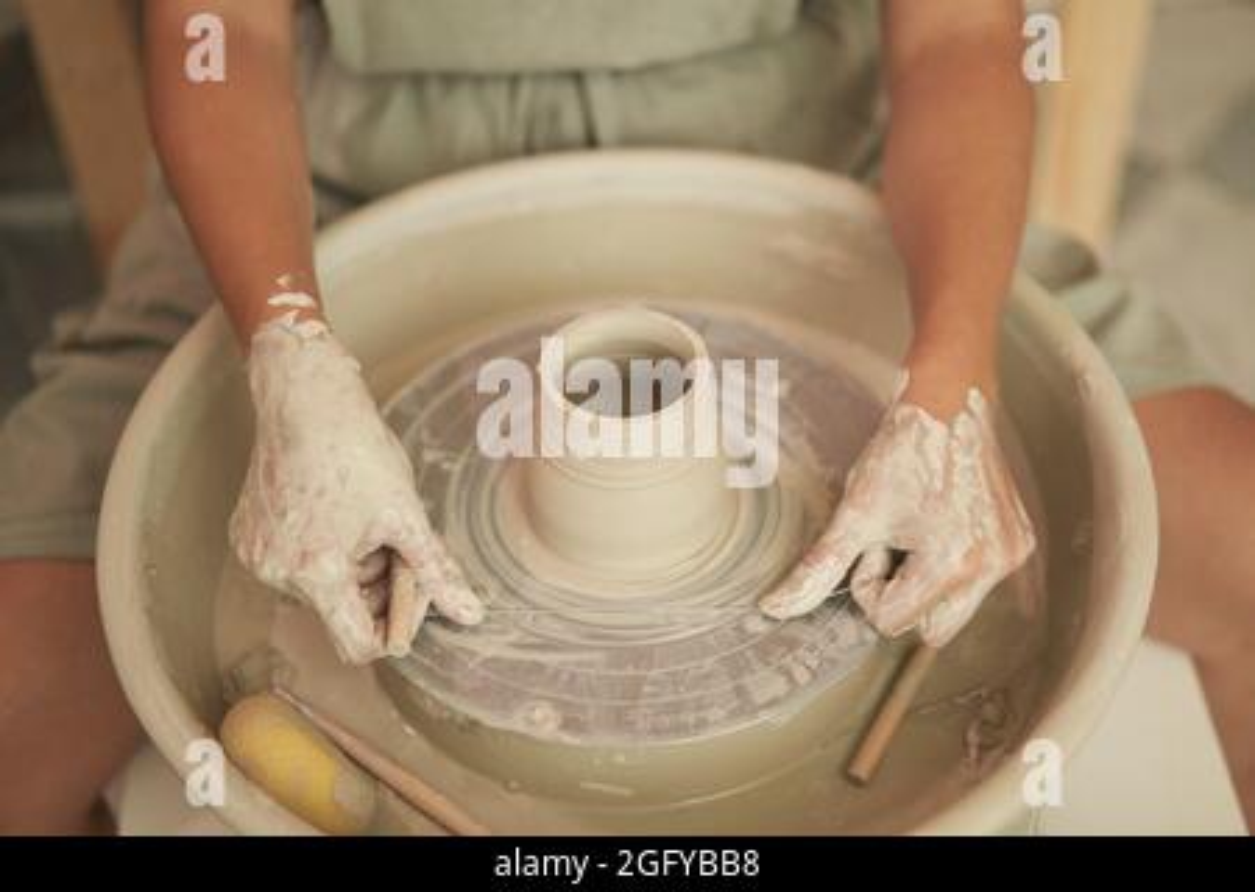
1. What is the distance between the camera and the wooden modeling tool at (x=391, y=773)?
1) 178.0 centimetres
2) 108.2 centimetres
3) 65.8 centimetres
2
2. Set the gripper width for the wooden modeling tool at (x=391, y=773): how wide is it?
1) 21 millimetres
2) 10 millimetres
2
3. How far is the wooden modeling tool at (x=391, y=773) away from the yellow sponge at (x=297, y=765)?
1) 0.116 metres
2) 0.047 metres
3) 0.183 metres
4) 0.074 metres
2
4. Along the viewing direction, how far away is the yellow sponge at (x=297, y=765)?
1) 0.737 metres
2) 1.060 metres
2
